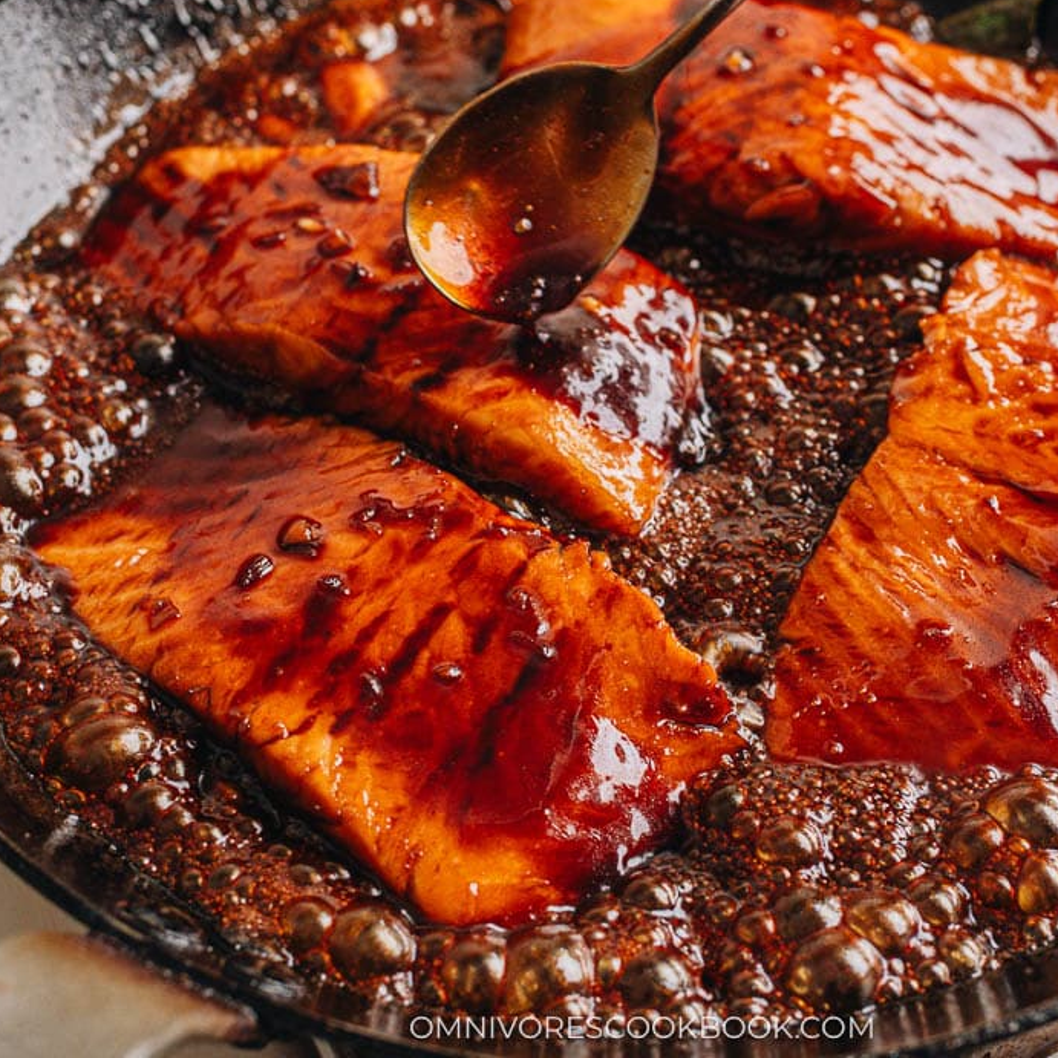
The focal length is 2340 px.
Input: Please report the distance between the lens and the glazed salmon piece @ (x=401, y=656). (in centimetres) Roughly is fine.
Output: 37
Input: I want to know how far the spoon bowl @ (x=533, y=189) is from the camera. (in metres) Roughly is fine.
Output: 0.42
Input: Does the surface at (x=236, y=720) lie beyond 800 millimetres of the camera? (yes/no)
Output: No.
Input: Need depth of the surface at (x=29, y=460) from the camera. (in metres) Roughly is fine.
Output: 0.41
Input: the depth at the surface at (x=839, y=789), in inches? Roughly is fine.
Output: 14
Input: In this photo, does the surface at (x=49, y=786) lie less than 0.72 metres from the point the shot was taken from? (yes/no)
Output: Yes.
